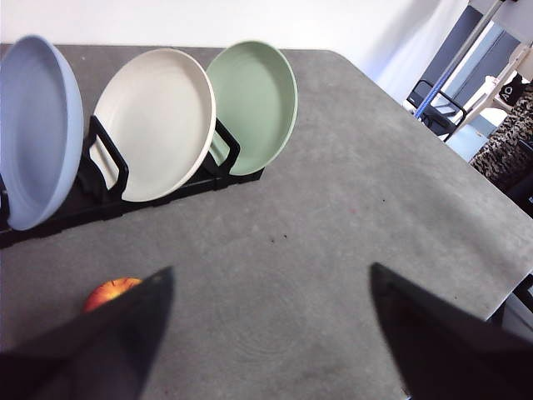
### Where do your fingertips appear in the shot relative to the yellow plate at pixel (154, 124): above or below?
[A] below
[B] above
A

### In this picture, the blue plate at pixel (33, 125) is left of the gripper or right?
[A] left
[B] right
A

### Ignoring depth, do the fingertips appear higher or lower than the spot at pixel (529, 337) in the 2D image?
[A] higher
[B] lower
A

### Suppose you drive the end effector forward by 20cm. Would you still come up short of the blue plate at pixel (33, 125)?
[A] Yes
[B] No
A

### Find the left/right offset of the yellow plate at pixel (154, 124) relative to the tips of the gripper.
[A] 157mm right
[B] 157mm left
B

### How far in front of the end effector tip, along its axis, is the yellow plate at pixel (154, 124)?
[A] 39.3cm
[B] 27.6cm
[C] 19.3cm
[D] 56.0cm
A

